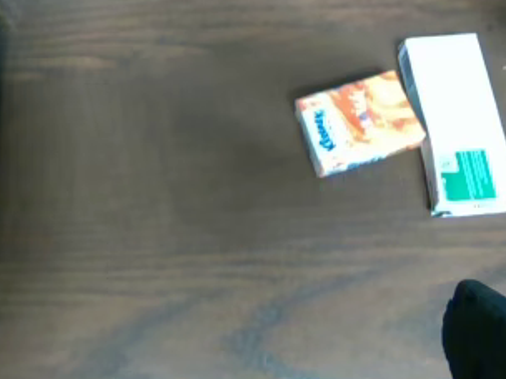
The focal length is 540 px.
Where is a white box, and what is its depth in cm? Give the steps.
Position in the image: (473, 187)
Opposite edges: (438, 37), (479, 213)
Span in the image = sqrt((479 - 438)^2 + (213 - 37)^2) = 181 px
True span ≈ 12.4 cm
Depth = focal length * true span / span in the image = 540 * 12.4 / 181 = 37.0 cm
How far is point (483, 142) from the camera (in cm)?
35.0
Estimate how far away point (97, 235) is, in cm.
38.1
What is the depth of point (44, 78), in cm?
43.7
